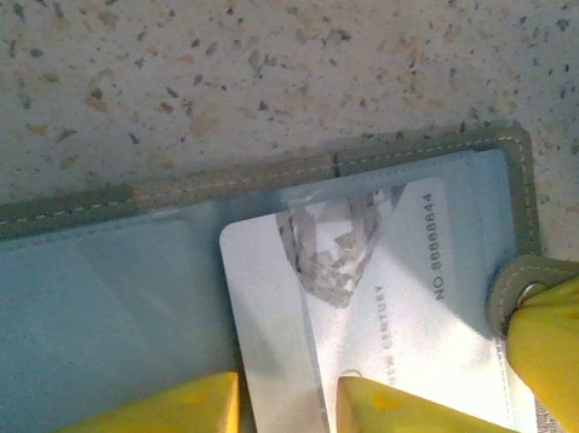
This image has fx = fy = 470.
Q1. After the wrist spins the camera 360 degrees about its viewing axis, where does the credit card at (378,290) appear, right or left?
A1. Right.

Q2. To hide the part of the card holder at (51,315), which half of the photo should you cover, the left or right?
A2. Left.

